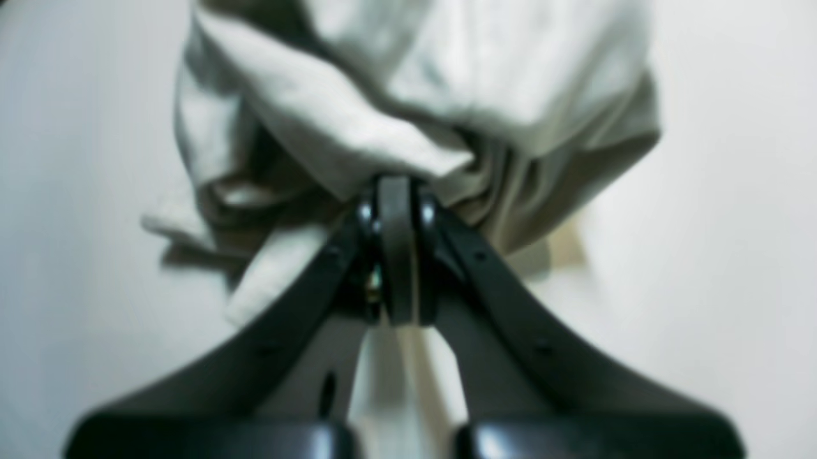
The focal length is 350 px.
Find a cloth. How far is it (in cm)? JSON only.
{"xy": [483, 96], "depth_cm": 8.0}
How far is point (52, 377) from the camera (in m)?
0.141
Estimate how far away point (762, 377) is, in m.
0.119
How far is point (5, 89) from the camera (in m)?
0.209
